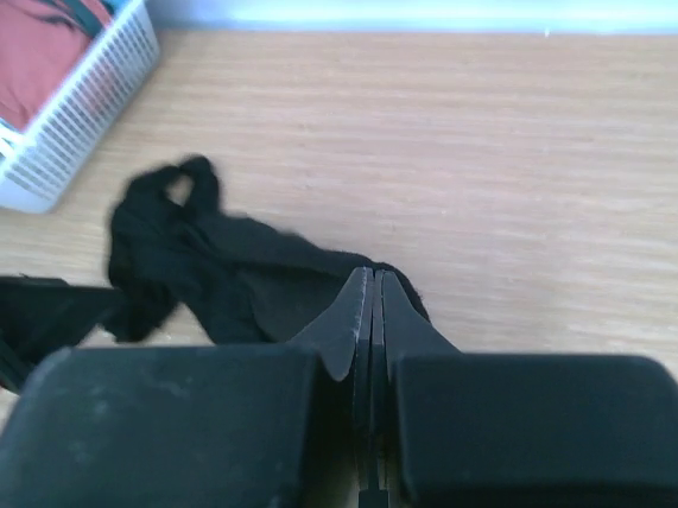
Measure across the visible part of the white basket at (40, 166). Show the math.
Real size ≈ 28.0 cm
Edges: (9, 206), (148, 17)
Apparent size = √((148 - 9)² + (206 - 17)²) = 235 px
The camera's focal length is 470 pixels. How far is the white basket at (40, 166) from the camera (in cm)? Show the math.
Depth = focal length × real size / apparent size = 470 × 28.0 / 235 = 56.0 cm
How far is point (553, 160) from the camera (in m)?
0.498
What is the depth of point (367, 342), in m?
0.086
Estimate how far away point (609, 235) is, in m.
0.454
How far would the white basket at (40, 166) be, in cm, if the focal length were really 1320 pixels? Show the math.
Depth = focal length × real size / apparent size = 1320 × 28.0 / 235 = 157.3 cm
